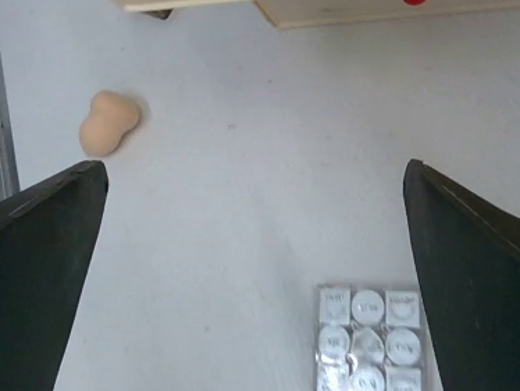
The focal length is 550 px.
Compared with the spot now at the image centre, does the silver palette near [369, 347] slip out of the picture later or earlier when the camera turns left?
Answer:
earlier
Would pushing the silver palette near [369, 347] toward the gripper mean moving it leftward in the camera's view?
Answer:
yes
